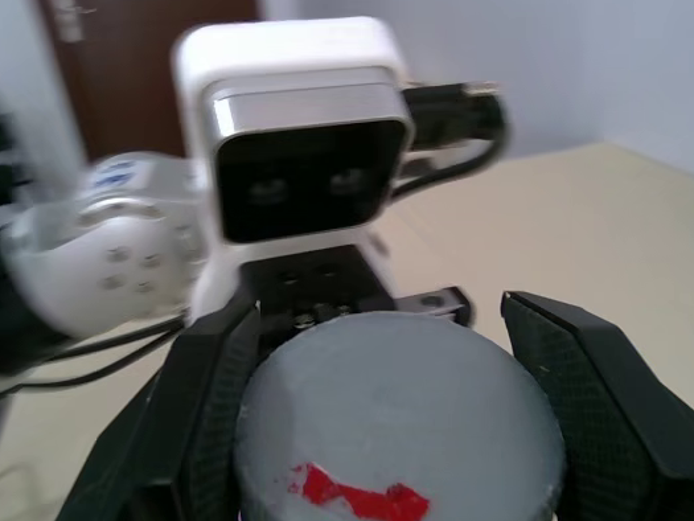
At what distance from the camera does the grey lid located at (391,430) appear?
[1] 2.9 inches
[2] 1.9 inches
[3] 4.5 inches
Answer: [1] 2.9 inches
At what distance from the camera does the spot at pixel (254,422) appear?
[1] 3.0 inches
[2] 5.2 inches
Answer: [1] 3.0 inches
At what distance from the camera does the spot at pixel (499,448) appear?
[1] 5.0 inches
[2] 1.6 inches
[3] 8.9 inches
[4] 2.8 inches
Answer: [4] 2.8 inches
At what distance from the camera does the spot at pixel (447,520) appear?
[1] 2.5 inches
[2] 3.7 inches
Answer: [1] 2.5 inches
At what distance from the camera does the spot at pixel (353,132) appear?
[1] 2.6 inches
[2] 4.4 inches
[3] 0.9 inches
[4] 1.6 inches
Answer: [2] 4.4 inches
